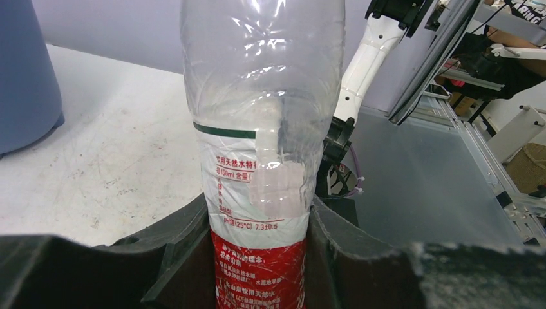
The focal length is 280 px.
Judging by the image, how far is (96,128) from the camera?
53.3cm

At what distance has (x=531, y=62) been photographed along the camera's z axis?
1.197 meters

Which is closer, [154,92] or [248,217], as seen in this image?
[248,217]

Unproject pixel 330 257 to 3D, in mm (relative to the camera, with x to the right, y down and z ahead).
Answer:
(14, 24, 67)

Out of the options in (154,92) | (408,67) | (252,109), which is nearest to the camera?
(252,109)

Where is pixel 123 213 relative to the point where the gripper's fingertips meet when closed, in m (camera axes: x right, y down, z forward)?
(-0.226, 0.070, 0.283)

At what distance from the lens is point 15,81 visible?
386 mm

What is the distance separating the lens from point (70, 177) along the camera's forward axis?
452 mm

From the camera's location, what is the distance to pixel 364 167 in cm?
62.6

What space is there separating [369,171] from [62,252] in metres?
0.632

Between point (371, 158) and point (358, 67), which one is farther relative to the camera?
point (371, 158)

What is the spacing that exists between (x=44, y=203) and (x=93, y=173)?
8.0cm

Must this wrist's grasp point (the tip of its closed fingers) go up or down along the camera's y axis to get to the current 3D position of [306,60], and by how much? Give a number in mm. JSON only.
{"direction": "up", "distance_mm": 46}

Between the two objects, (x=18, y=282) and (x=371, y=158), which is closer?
(x=18, y=282)

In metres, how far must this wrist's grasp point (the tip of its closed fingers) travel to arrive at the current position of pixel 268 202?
0.060

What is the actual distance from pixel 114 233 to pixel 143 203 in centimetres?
6.1

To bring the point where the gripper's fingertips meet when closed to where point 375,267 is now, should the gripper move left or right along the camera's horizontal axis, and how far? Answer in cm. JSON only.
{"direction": "right", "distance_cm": 2.1}

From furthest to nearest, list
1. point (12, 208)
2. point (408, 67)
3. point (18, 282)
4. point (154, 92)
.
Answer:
point (408, 67), point (154, 92), point (12, 208), point (18, 282)

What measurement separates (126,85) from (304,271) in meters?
0.661

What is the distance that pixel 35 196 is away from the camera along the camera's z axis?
0.421 meters

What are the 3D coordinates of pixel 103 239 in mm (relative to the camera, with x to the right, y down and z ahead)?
(-244, 118, 400)

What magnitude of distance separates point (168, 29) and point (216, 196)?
0.717 metres

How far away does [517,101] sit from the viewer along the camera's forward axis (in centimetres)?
214.4

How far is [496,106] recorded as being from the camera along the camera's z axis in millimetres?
2358

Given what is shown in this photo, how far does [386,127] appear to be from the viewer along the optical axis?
75.6 centimetres

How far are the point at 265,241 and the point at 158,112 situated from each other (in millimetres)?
574

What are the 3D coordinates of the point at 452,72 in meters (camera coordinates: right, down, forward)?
(0.760, -0.358, 1.154)
